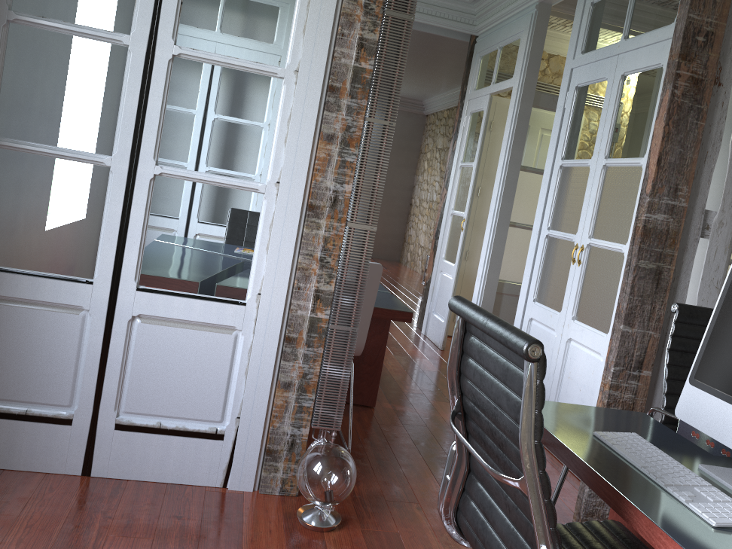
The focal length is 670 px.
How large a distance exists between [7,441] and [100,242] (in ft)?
2.60

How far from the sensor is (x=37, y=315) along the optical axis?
7.93ft

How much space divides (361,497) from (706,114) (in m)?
2.07

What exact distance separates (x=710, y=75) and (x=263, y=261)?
6.24 feet

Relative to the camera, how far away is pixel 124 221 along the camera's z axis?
240cm

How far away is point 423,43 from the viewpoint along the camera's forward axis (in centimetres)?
755

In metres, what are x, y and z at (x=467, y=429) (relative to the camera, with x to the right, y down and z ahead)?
(0.24, 0.37, 1.60)

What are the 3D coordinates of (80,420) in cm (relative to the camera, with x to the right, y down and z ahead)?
(-105, 53, 249)

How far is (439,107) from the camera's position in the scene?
36.6 feet

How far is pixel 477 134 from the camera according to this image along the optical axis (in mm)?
5608

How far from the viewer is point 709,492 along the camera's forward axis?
1370 mm

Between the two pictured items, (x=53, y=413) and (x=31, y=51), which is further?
(x=53, y=413)

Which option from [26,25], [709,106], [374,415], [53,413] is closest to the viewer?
[26,25]

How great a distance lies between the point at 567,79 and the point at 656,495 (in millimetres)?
3237

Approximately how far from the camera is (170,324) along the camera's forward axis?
2505mm

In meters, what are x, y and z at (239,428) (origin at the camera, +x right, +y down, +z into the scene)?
(-0.48, 0.59, 2.59)

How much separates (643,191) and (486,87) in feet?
10.2

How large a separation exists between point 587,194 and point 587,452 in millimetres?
2400

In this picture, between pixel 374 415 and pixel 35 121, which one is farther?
pixel 374 415

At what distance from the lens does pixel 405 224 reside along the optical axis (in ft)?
41.1

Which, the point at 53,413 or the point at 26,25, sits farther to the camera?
the point at 53,413

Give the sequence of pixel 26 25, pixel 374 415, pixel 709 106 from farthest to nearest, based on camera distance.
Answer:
pixel 374 415 > pixel 709 106 > pixel 26 25

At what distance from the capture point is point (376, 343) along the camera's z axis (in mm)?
3835
